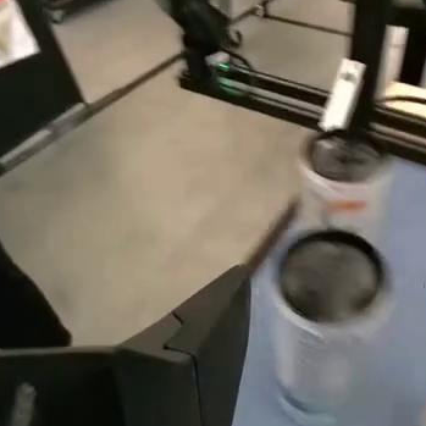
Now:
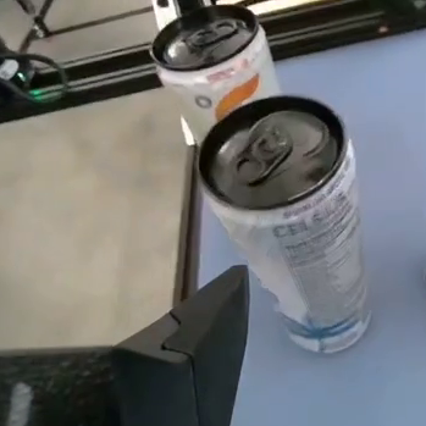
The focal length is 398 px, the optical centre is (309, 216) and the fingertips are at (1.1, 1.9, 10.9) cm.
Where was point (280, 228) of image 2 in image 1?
[303, 331]
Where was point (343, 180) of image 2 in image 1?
[363, 326]
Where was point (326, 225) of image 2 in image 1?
[335, 347]
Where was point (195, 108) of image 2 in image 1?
[309, 195]
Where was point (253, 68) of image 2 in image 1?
[364, 195]
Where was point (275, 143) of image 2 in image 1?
[337, 271]
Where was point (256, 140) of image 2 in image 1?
[327, 261]
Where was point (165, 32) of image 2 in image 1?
[322, 133]
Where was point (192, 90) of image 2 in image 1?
[311, 186]
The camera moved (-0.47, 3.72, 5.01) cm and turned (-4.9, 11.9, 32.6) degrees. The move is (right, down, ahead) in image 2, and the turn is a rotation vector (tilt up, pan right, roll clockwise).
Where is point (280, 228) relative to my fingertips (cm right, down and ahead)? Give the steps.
Same point in image 1: (303, 331)
Lens distortion: small
Corrected for the turn = (303, 331) rotated by (4.9, -11.9, -32.6) degrees = (278, 306)
Shift in y = 306 − 228 = 78 px
Pixels from centre = 306 − 216 = 90 px
Depth = (focal length × move down − pixels from centre × move ahead) ÷ shift = (398 × 3.72 − 90 × 5.01) ÷ 78 = (1480.56 − 450.9) ÷ 78 = 1029.66 ÷ 78 = 13.2 cm
Right of the camera = (x − centre x) × depth ÷ focal length = (280 − 309) × 13.2 ÷ 398 = -1.0 cm
Down from the camera = (y − centre y) × depth ÷ focal length = (228 − 216) × 13.2 ÷ 398 = 0.4 cm
Offset = (right, down, depth) − fingertips = (-1.0, 0.4, 13.2) − (1.1, 1.9, 10.9) = (-2.1, -1.5, 2.3) cm
Between the fingers? no
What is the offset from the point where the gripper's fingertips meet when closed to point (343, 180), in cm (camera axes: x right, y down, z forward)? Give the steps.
Same point in image 1: (363, 326)
Lens distortion: small
Corrected for the turn = (363, 326) rotated by (4.9, -11.9, -32.6) degrees = (324, 268)
Shift in y = 268 − 180 = 88 px
Pixels from centre = 268 − 216 = 52 px
Depth = (focal length × move down − pixels from centre × move ahead) ÷ shift = (398 × 3.72 − 52 × 5.01) ÷ 88 = (1480.56 − 260.52) ÷ 88 = 1220.04 ÷ 88 = 13.9 cm
Right of the camera = (x − centre x) × depth ÷ focal length = (343 − 309) × 13.9 ÷ 398 = 1.2 cm
Down from the camera = (y − centre y) × depth ÷ focal length = (180 − 216) × 13.9 ÷ 398 = -1.3 cm
Offset = (right, down, depth) − fingertips = (1.2, -1.3, 13.9) − (1.1, 1.9, 10.9) = (0.1, -3.2, 3.0) cm
Between the fingers? no
